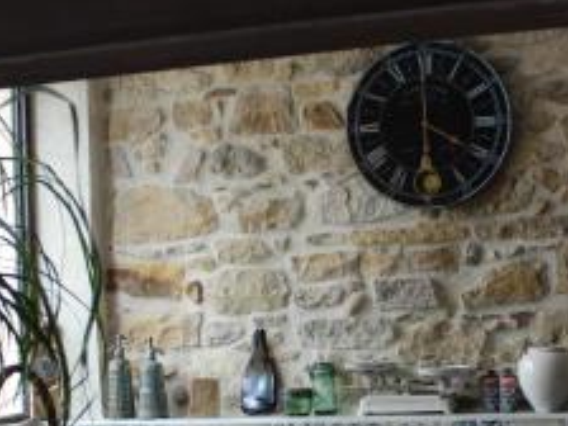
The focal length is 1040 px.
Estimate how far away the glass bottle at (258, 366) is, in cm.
393.2
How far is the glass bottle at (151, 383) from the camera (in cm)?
399.4
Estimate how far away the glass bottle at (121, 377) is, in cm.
401.2
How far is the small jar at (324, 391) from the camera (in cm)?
389.8
